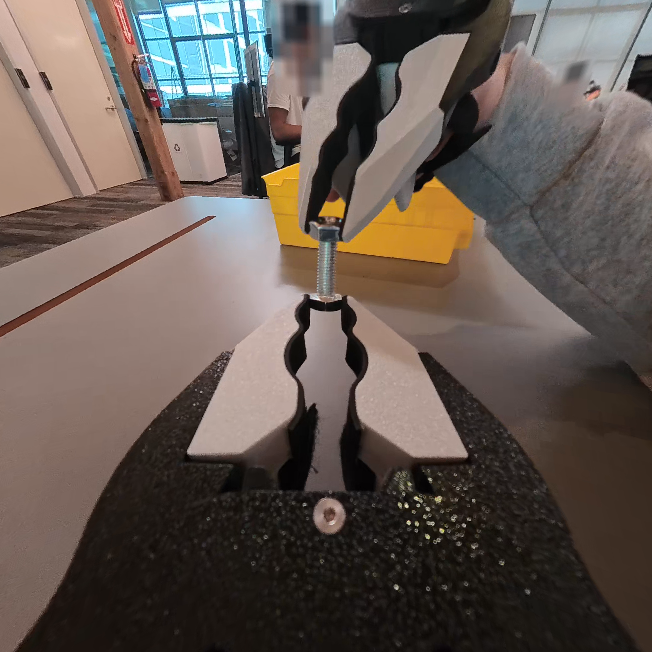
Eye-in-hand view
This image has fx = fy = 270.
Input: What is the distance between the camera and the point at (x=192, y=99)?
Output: 455.5 cm.
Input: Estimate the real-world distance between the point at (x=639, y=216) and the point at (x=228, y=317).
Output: 33.0 cm.
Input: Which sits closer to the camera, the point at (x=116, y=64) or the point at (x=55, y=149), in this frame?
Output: The point at (x=116, y=64).
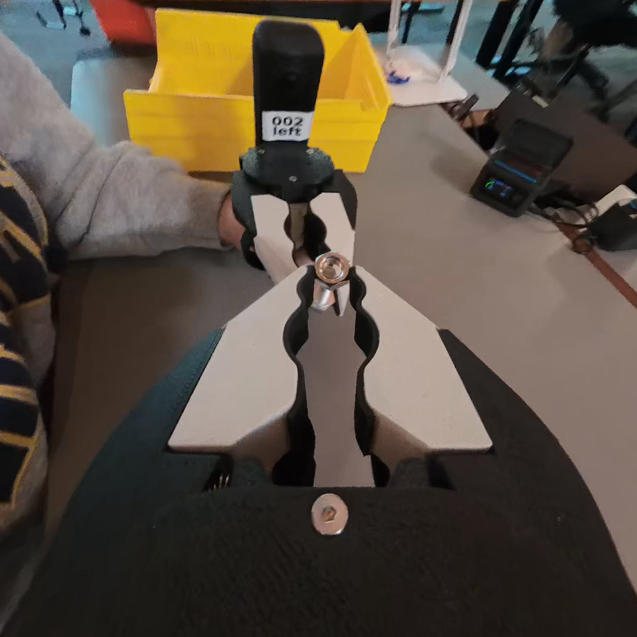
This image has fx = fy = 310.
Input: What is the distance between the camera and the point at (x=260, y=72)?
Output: 19.4 cm.
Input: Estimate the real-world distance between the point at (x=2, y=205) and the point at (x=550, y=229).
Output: 56.9 cm.
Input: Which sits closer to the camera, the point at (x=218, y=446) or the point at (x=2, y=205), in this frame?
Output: The point at (x=218, y=446).
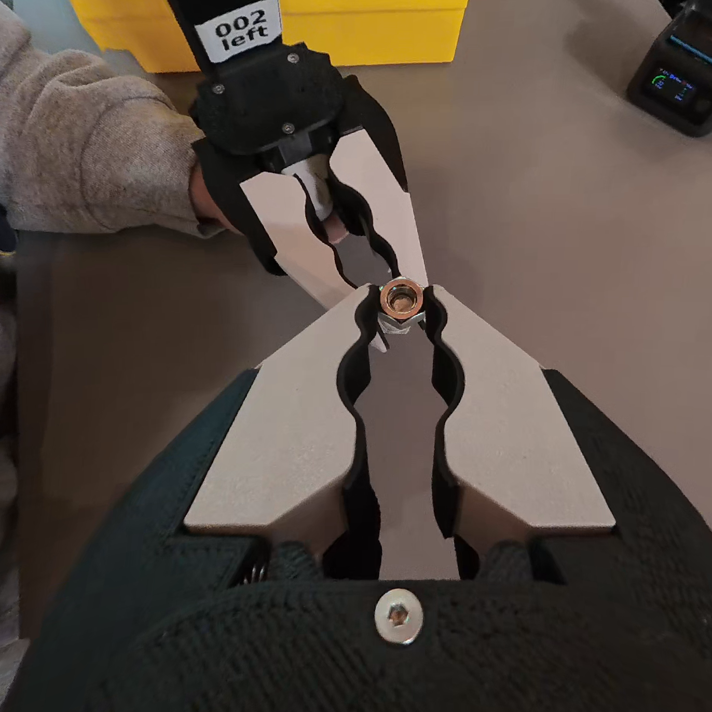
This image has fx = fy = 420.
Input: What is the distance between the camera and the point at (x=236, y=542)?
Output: 6.7 cm.
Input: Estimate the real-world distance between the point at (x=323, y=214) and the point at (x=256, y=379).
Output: 16.2 cm.
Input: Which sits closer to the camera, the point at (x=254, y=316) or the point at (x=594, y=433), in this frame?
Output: The point at (x=594, y=433).
